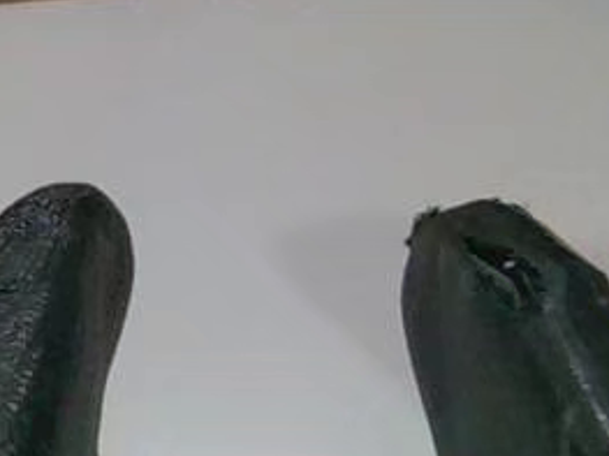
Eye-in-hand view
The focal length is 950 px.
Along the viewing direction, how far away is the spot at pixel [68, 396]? The camera is 0.068m from the spot at pixel [68, 396].
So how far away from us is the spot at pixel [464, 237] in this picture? Maybe 0.088m.
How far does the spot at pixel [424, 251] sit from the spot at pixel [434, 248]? I'd say 0.004m.
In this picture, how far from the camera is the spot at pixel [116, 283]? Maybe 0.093m.
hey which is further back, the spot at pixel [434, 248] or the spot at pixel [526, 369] Probably the spot at pixel [434, 248].
